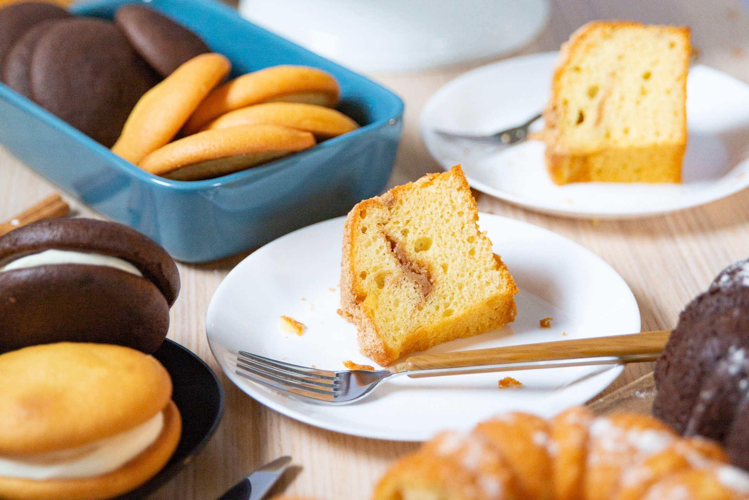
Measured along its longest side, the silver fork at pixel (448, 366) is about 6.9 inches.
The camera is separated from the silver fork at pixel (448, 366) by 16.8 inches.
